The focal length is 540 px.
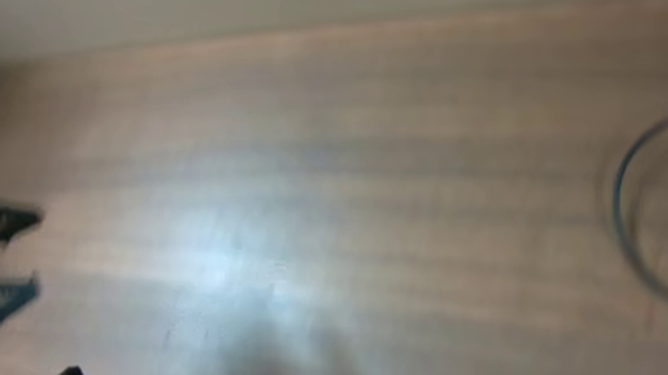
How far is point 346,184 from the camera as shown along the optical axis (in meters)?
0.626

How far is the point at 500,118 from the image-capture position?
590 millimetres

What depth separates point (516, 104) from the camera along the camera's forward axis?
589mm

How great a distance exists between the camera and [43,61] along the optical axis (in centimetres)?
98.0

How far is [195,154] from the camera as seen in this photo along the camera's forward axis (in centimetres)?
73.8

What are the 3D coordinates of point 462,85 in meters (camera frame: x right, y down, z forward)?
(0.150, -0.119, 0.628)

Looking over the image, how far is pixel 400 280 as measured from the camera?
21.61 inches

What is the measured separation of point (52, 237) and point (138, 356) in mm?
258

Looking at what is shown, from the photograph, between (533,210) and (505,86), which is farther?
(505,86)

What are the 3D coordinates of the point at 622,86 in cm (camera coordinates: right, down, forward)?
(30.0, -10.5, 55.3)

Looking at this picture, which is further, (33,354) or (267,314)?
(33,354)

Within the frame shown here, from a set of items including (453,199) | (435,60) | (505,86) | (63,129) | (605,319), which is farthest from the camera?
(63,129)

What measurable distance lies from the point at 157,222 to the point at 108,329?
0.481ft

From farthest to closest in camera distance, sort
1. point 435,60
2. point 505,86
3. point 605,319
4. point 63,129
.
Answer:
point 63,129 > point 435,60 > point 505,86 > point 605,319

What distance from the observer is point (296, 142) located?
68.0cm

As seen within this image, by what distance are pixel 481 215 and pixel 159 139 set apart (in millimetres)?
472

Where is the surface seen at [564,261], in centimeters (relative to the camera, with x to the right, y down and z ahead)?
(21.8, 7.0, 49.7)

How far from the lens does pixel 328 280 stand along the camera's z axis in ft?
1.901

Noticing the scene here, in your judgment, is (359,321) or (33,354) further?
(33,354)

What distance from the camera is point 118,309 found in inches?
26.28

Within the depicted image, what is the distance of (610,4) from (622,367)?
40.0 cm

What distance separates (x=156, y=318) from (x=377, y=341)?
28.0 cm

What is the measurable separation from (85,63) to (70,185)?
24.6cm
